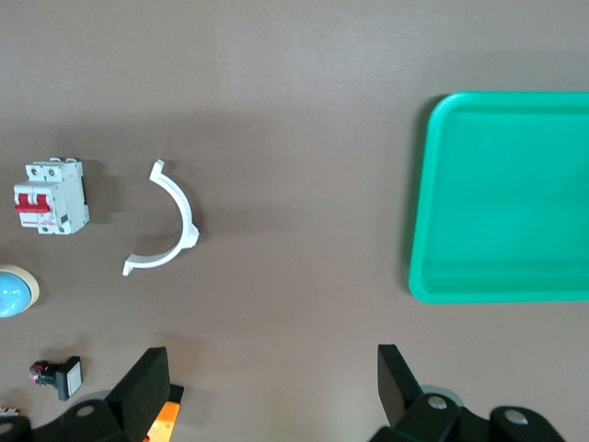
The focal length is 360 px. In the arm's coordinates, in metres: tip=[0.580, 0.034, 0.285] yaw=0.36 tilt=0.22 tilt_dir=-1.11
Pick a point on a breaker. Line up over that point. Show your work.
Breaker: pixel (51, 206)
Where the gripper would land: (279, 193)
Gap right in the picture ≈ -0.234 m
Gap up in the picture ≈ 0.008 m, ignoring height (the point only appears below the landing spot because of the viewpoint)
Picture right, in the arm's axes = (cos(yaw), sin(yaw)) = (cos(0.36), sin(0.36)) = (0.936, 0.352)
Picture up, in the arm's axes = (-sin(yaw), cos(yaw)) = (-0.352, 0.936)
Move = gap right * picture right + gap up * picture up = -0.234 * (0.936, 0.352) + 0.008 * (-0.352, 0.936) = (-0.222, -0.075) m
Goal = tip + move = (0.580, 0.034) + (-0.222, -0.075) = (0.358, -0.041) m
Distance to move = sqrt((-0.222)^2 + (-0.075)^2) = 0.234 m
Lined up before moving (within 0.02 m)? 0.234 >= 0.02, so no
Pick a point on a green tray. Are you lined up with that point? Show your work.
Green tray: pixel (502, 226)
Where the gripper would land: (279, 193)
Gap right in the picture ≈ 0.289 m
Gap up in the picture ≈ -0.049 m
Picture right, in the arm's axes = (cos(yaw), sin(yaw)) = (cos(0.36), sin(0.36)) = (0.936, 0.352)
Picture up, in the arm's axes = (-sin(yaw), cos(yaw)) = (-0.352, 0.936)
Move = gap right * picture right + gap up * picture up = 0.289 * (0.936, 0.352) + (-0.049) * (-0.352, 0.936) = (0.288, 0.056) m
Goal = tip + move = (0.580, 0.034) + (0.288, 0.056) = (0.868, 0.090) m
Distance to move = sqrt(0.288^2 + 0.056^2) = 0.293 m
Lined up (within 0.02 m)? 0.293 >= 0.02, so no
